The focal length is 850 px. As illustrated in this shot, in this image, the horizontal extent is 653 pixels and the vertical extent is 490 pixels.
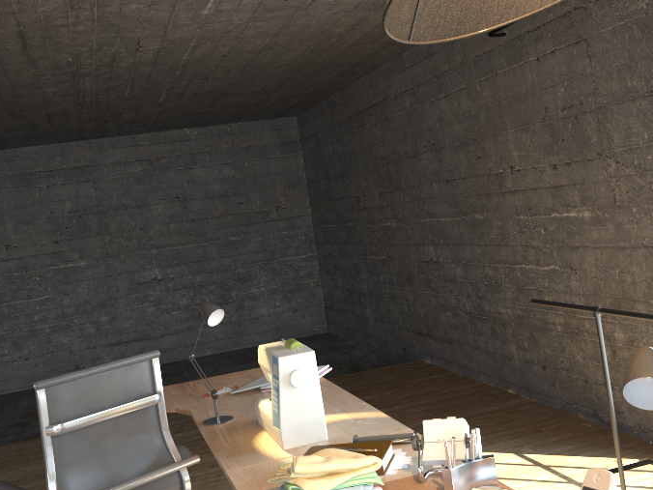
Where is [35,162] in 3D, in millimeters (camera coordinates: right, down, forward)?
(-3181, -900, 9314)

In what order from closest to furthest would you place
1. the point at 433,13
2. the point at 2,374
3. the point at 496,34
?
the point at 433,13 < the point at 496,34 < the point at 2,374

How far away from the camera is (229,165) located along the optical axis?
988cm

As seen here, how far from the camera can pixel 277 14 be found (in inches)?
186

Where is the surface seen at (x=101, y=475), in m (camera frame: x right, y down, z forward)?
(-0.70, 0.72, 2.74)

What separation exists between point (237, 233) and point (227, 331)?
3.72ft

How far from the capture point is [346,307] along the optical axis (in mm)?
9285

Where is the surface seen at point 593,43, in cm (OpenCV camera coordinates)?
(134, -101, 422)

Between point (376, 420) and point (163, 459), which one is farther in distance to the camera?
point (163, 459)

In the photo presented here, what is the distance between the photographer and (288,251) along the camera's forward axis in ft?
33.1

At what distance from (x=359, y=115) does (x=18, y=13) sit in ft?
14.0

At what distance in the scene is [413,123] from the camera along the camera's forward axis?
663 cm

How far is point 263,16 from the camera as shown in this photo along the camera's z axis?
474 cm

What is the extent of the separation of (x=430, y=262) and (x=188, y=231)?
152 inches

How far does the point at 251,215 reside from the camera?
9956 millimetres

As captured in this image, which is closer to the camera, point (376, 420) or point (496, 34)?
point (376, 420)

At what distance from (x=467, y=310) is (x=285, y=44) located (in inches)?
90.9

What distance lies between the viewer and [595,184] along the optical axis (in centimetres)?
441

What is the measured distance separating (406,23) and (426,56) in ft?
17.3

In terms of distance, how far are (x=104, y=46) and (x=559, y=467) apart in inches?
133

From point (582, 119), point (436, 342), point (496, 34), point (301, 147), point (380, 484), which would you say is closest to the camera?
point (380, 484)

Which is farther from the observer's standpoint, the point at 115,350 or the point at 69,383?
the point at 115,350

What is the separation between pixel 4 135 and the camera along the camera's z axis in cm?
814
